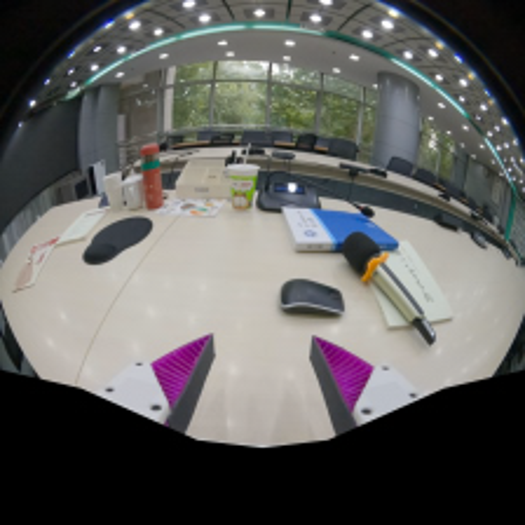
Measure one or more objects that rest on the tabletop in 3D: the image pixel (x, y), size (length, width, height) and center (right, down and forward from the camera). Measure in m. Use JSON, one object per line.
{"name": "black computer mouse", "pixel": [298, 296], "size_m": [0.101, 0.051, 0.028], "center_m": [0.079, 0.060, 0.315]}

